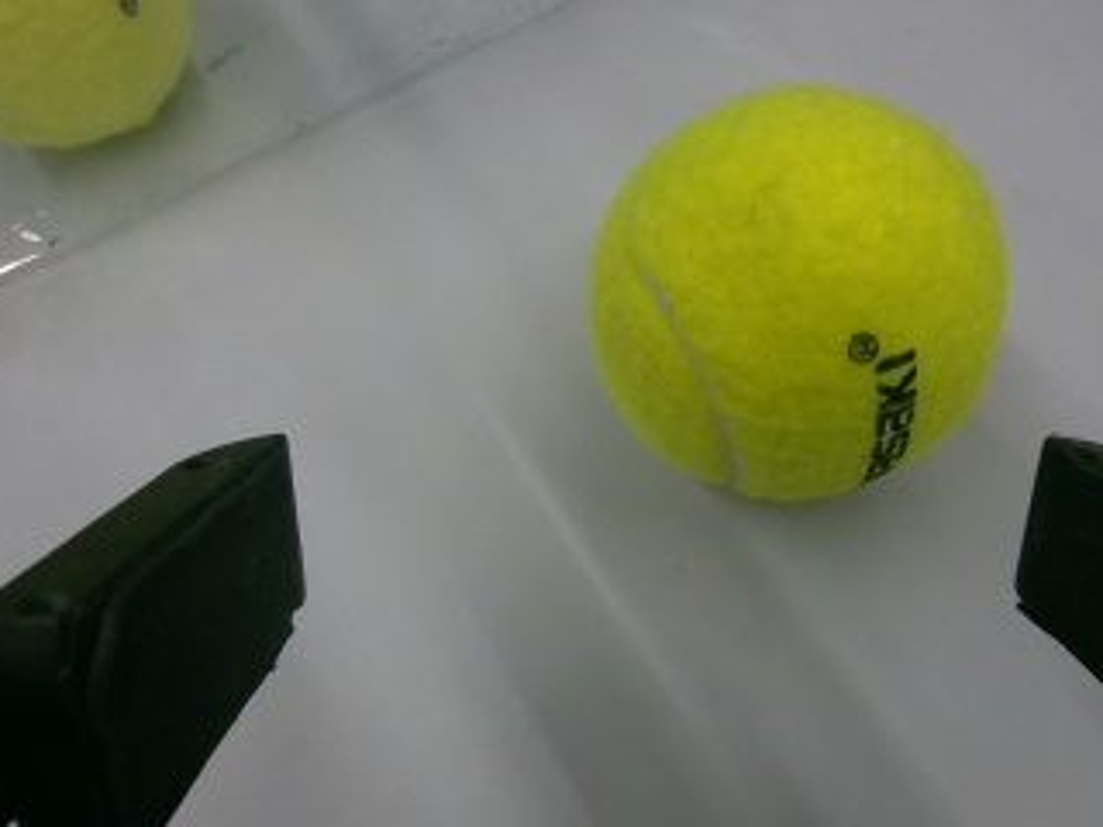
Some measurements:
Along the viewing direction, how far away is the tennis ball @ (801, 256) (centimetres)?
9.4
I'm wondering whether the tennis ball @ (801, 256) is less wide than 10 centimeters.
Yes.
